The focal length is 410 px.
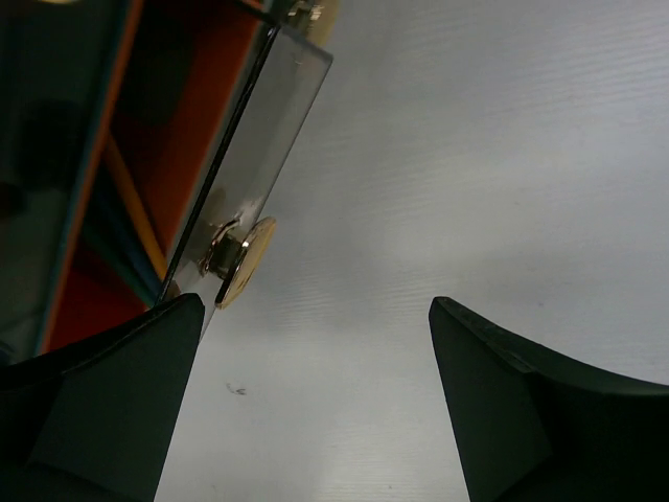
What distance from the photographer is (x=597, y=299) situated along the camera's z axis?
24.7 centimetres

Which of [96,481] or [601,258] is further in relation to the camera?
[601,258]

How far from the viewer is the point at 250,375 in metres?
0.322

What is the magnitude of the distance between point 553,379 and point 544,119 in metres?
0.194

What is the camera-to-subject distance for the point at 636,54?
0.670 ft

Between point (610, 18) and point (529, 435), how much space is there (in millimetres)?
222

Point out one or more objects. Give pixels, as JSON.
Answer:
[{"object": "gold knob", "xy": [247, 259]}, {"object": "clear drawer", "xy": [256, 146]}]

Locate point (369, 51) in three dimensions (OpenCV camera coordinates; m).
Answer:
(0.022, -0.116, 0.229)

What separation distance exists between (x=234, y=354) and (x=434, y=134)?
0.707 feet

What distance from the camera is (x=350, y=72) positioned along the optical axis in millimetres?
235

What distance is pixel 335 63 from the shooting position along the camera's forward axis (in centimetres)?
23.5

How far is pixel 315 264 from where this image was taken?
0.279m

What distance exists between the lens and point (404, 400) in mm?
299

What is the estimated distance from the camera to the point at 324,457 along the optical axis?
0.333m

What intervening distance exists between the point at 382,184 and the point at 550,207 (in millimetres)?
99

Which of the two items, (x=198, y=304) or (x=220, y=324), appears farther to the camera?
(x=220, y=324)

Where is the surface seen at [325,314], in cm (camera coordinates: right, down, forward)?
(-0.4, 4.0, 29.0)
